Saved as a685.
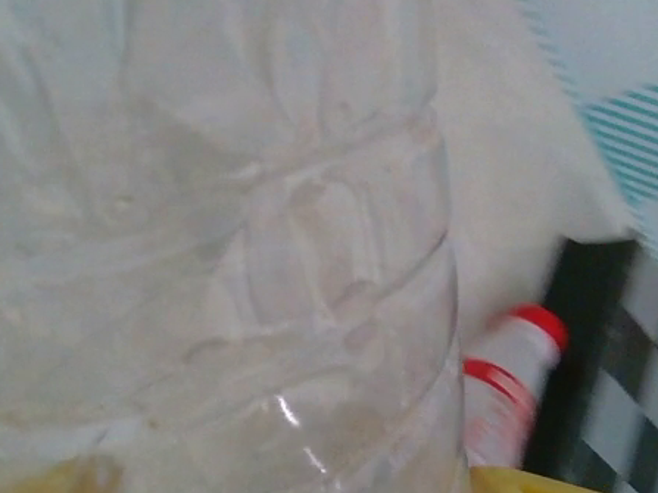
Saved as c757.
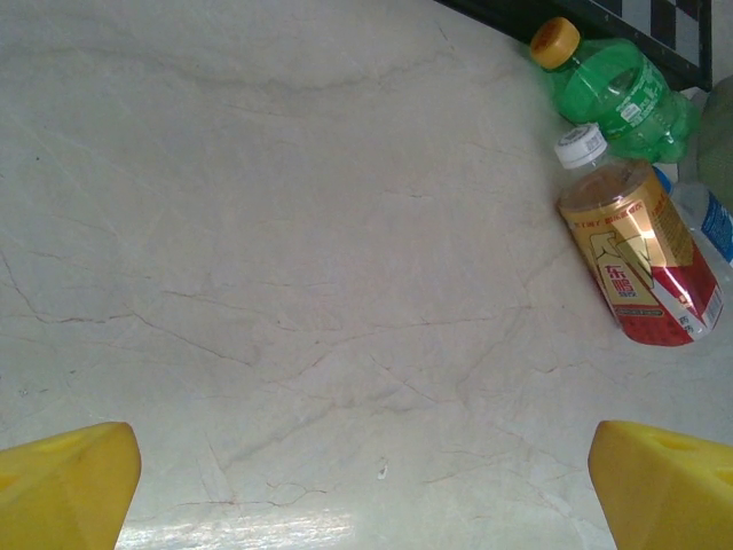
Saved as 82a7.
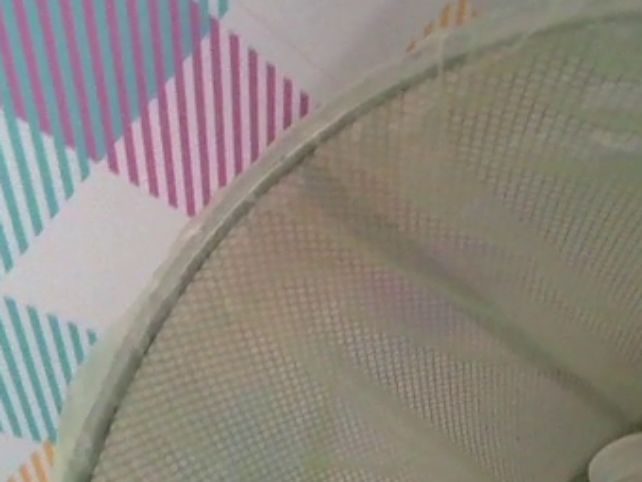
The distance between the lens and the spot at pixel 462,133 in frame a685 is 12.3 inches.
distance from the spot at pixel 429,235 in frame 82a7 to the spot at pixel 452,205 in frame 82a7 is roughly 0.6 inches
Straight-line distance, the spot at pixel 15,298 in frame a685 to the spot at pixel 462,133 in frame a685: 9.1 inches.
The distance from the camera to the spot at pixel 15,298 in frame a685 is 6.9 inches.
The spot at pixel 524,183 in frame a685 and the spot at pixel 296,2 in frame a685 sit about 6.7 inches from each other.
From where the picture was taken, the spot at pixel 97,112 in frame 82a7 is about 13.2 inches away.
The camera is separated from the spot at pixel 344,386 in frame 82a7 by 10.3 inches.
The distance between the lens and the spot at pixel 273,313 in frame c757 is 9.2 inches.
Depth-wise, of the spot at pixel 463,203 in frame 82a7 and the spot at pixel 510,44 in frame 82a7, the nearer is the spot at pixel 510,44 in frame 82a7.
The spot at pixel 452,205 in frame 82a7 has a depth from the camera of 8.8 inches.
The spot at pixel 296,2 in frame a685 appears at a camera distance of 10.0 inches.
